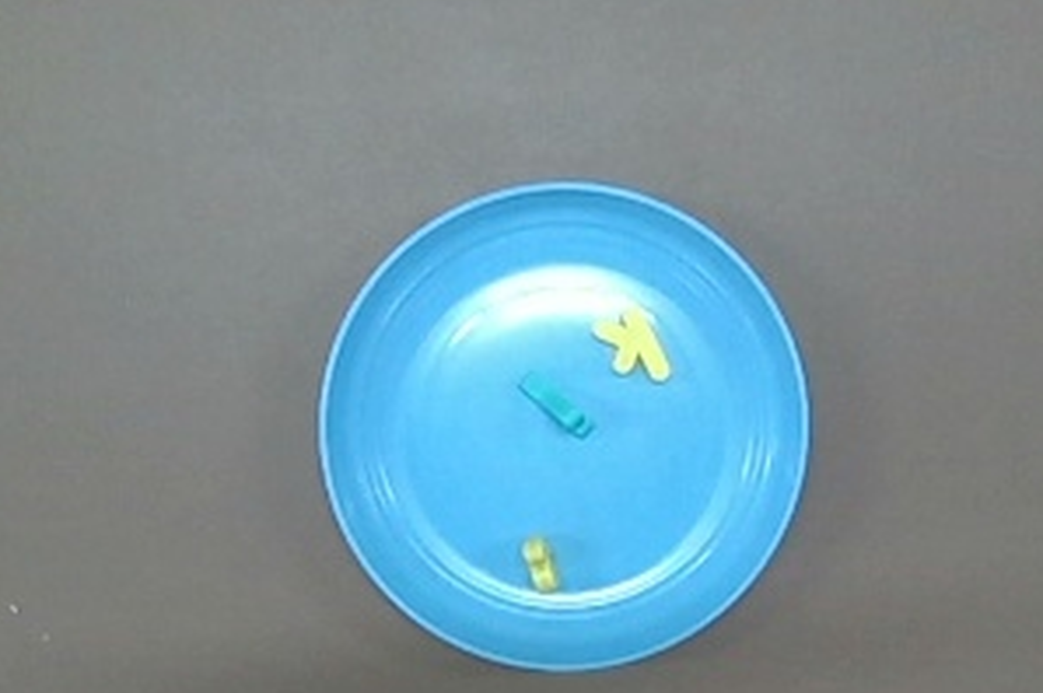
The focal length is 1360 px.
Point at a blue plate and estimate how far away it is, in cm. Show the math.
Position in the image: (554, 509)
Edge pixels: (565, 183), (565, 670)
Size in the image = 670 − 183 = 487 px
Real size ≈ 19.8 cm
Depth = focal length × real size ÷ size in the image = 1360 × 19.8 ÷ 487 = 55.3 cm
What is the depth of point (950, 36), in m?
0.554
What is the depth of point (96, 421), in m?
0.569
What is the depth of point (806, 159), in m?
0.559
